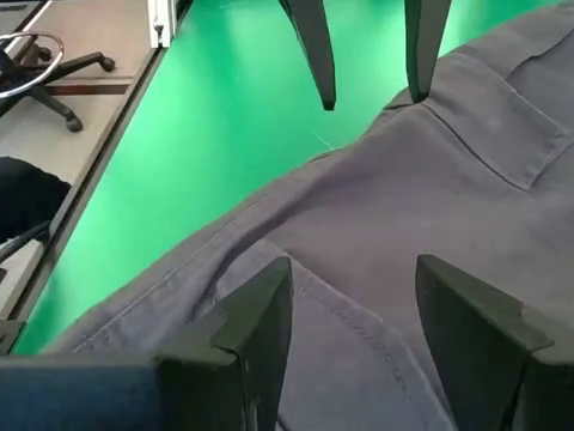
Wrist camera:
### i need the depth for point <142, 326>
About 175mm.

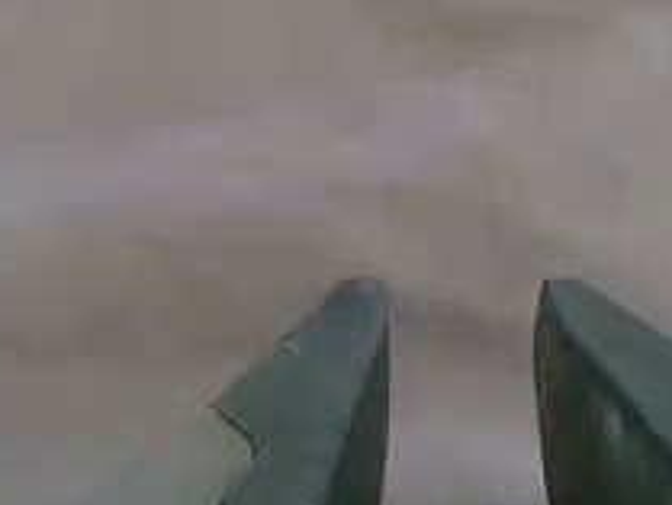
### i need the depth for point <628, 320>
About 94mm.

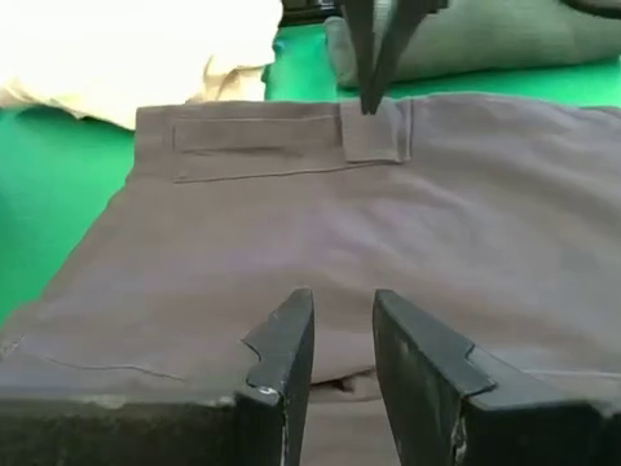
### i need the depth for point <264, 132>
About 331mm.

